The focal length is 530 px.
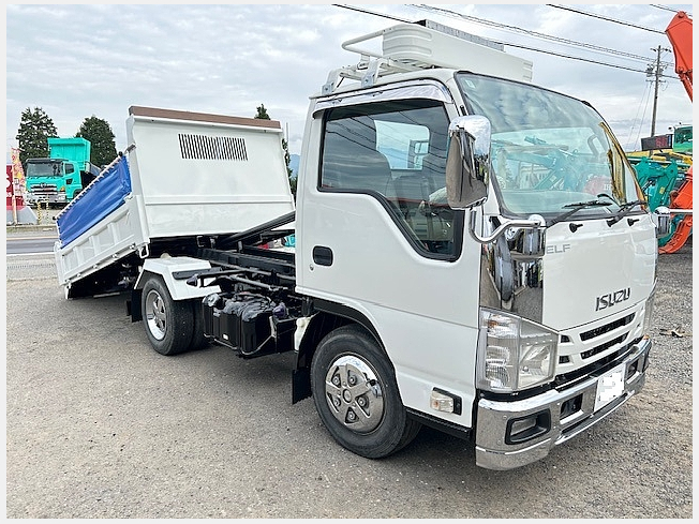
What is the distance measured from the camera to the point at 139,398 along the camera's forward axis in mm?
4488

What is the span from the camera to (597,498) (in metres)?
3.01

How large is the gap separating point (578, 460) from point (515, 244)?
1.78 meters

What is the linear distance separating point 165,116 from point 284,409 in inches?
138

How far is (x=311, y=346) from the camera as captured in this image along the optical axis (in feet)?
12.7

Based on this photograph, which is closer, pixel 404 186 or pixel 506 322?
pixel 506 322

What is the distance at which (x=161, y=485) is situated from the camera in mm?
3182

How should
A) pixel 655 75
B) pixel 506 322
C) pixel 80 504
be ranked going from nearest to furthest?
pixel 506 322
pixel 80 504
pixel 655 75

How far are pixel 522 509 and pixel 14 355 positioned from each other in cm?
528

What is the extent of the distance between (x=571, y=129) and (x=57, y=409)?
435 centimetres

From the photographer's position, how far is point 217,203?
6156 mm

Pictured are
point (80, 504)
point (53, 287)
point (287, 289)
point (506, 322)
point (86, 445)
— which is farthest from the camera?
point (53, 287)

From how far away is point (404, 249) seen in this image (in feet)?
9.80

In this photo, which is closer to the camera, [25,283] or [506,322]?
[506,322]

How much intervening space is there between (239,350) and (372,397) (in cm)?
153

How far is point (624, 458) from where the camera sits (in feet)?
11.3

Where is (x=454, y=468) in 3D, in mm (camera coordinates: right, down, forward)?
(658, 1302, 3354)

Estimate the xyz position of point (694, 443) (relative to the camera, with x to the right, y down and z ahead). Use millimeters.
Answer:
(2322, 1221, 3590)

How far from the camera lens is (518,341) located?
101 inches

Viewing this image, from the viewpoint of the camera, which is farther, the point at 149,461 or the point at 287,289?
the point at 287,289

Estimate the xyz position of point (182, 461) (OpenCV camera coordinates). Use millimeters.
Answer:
(-1081, 1294, 3457)

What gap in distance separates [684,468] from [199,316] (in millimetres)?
4299

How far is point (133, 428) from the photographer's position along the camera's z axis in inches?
155
